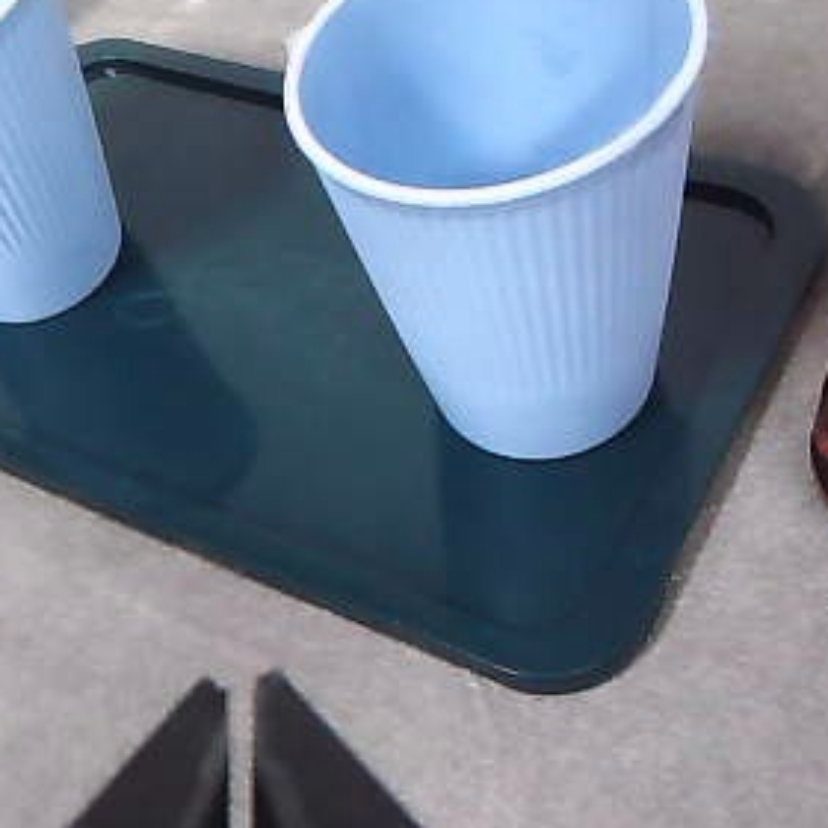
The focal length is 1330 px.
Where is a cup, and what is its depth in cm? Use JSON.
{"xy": [489, 96], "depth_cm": 31.8}
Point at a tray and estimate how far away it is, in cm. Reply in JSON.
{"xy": [226, 403], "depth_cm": 36.8}
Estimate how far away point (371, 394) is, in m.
0.357
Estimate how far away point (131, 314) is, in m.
0.396
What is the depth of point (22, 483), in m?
0.375
